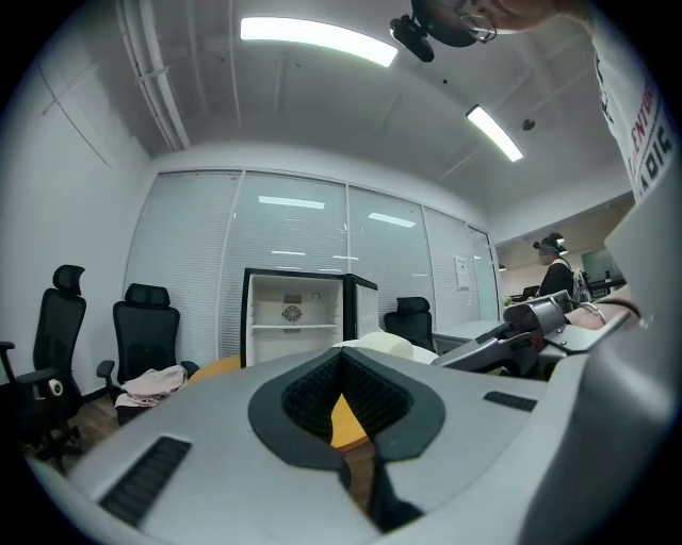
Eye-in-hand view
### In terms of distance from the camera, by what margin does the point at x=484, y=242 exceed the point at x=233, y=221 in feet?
approximately 4.2 ft

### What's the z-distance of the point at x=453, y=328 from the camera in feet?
approximately 5.0 ft

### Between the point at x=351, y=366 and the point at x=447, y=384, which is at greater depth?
the point at x=351, y=366

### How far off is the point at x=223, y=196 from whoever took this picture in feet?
approximately 3.9 ft

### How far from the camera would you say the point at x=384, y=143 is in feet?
approximately 6.7 ft

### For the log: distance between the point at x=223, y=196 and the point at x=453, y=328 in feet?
approximately 8.9 ft

